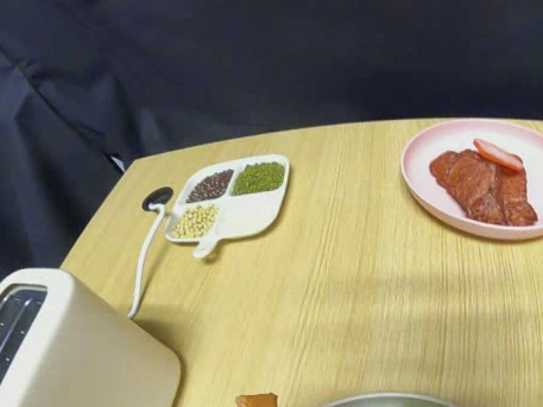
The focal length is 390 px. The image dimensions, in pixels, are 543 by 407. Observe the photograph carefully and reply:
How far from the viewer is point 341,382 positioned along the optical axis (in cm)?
26.8

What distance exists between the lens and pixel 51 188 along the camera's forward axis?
2.913 feet

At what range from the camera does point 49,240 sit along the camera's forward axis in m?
0.886

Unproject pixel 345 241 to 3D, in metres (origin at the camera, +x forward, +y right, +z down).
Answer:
(0.392, 0.075, 0.042)

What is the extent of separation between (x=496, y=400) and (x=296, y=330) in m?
0.183

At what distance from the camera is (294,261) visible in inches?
15.43

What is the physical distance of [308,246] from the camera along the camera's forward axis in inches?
15.88

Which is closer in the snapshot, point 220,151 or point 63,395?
point 63,395

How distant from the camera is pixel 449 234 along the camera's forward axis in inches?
13.88

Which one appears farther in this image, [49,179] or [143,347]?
[49,179]

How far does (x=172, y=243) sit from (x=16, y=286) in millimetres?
251

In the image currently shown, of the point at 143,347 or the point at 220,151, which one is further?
the point at 220,151

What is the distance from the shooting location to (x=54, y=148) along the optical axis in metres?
0.871

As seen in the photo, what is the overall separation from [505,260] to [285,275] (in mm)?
215

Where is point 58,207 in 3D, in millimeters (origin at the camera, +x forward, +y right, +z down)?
(904, -540, -18)

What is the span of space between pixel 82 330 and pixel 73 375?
3.5 cm

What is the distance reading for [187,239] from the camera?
461 millimetres

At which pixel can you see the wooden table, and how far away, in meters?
[384,320], 0.302 meters
